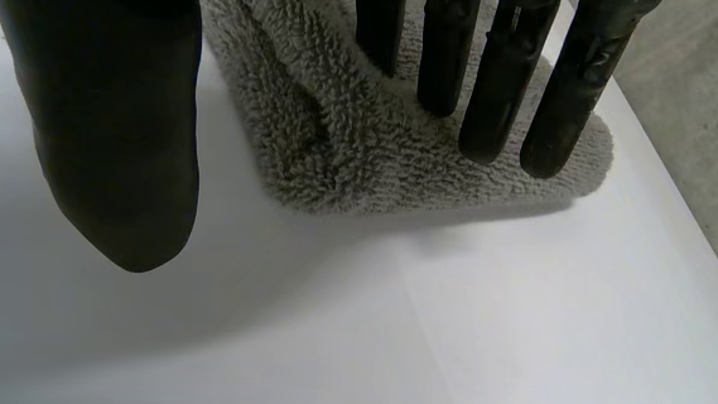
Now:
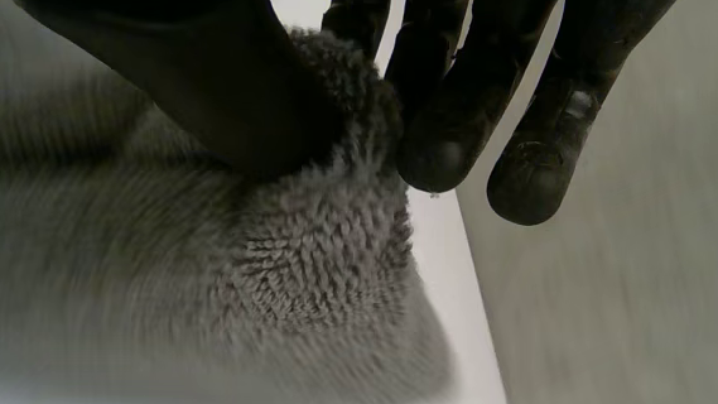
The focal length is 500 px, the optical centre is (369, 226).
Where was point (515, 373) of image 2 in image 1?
[710, 208]
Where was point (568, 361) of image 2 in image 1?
out of view
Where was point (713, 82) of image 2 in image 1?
out of view
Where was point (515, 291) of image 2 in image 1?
[689, 122]
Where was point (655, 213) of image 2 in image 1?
out of view
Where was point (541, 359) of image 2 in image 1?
out of view
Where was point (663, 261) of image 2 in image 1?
out of view
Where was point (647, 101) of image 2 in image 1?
out of view
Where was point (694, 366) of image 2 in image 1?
out of view
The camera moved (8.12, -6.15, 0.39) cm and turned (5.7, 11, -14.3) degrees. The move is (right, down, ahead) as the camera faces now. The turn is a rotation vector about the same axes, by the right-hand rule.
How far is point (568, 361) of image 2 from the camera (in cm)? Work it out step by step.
In image 1: out of view, so can't triangulate
Depth ≈ 58.9 cm
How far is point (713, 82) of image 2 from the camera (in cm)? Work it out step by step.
In image 1: out of view, so can't triangulate
Depth ≈ 55.8 cm
